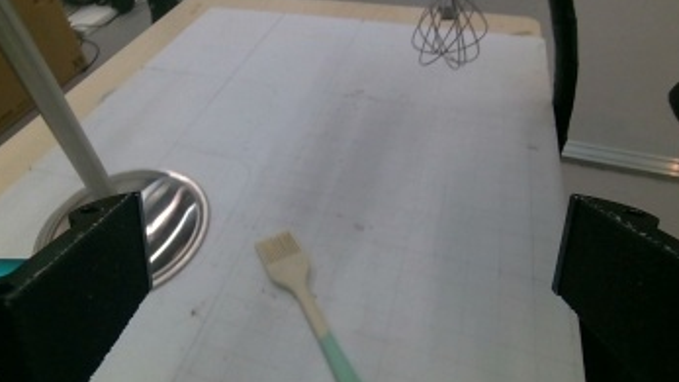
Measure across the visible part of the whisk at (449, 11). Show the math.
Actual span ≈ 9.4 cm
Opposite edges: (429, 4), (486, 26)
Span in the image = √((486 - 429)² + (26 - 4)²) = 61 px
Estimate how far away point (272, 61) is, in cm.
55.5
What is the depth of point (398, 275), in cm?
32.1
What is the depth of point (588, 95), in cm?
151.6
